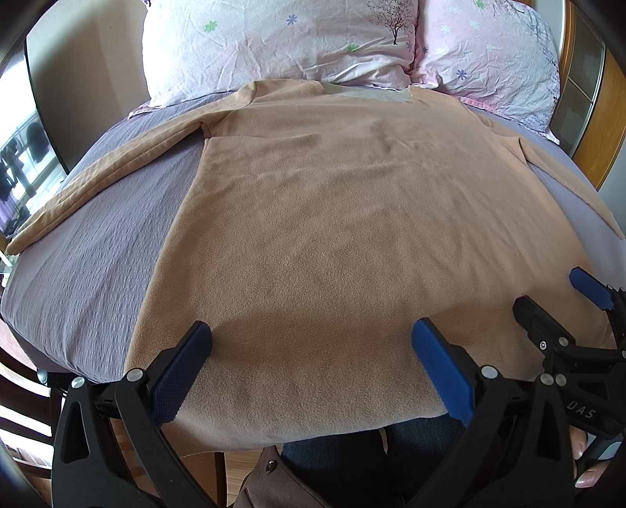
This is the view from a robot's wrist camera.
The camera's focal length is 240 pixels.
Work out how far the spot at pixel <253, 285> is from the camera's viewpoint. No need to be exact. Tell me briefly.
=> Estimated at 5 inches.
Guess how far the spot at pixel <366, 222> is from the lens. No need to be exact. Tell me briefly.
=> About 6 inches from the camera.
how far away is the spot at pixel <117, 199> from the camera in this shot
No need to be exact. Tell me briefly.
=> I'd say 7 inches.
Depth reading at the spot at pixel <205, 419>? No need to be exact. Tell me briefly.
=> Maybe 3 inches.
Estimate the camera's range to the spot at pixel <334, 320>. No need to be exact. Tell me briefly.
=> About 5 inches from the camera.
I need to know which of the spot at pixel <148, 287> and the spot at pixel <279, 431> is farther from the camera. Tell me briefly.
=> the spot at pixel <148, 287>
